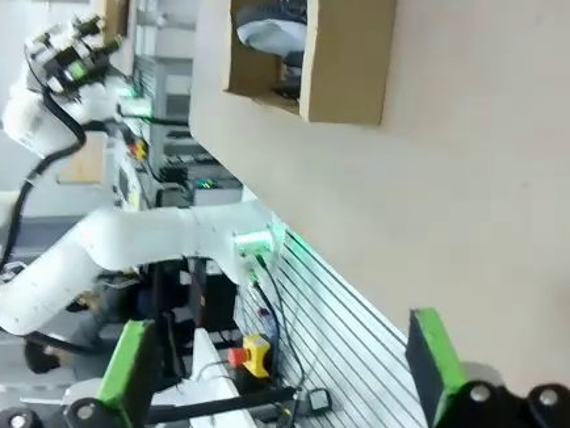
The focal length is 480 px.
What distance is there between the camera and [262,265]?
100.1 cm

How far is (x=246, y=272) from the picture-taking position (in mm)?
1003

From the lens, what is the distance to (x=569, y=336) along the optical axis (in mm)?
274

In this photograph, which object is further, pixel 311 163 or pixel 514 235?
pixel 311 163

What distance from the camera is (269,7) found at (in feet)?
1.47

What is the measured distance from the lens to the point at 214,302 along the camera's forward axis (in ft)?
7.52

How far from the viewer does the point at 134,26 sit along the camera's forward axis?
2.12 m

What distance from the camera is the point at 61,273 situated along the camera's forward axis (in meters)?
0.85

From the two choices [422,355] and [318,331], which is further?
[318,331]

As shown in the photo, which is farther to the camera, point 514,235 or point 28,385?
point 28,385

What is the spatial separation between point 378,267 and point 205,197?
2236mm

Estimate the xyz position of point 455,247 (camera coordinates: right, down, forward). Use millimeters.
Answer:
(139, 28, 373)

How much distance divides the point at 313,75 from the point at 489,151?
0.17 meters

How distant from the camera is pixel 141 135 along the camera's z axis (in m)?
2.32

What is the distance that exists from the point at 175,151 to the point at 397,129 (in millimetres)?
2087

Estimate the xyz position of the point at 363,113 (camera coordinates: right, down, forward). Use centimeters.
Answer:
(7.5, -9.5, 44.1)

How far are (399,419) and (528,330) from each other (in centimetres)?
40.9

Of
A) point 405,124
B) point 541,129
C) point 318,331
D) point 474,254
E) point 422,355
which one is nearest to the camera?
point 422,355

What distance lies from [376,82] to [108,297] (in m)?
2.44

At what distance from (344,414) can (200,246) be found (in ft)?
1.43

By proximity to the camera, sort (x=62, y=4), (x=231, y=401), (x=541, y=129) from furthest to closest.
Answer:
(x=62, y=4)
(x=231, y=401)
(x=541, y=129)

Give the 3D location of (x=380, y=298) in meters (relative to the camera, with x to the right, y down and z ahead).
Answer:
(0.096, 0.086, 0.469)

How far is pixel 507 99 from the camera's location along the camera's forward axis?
0.31m
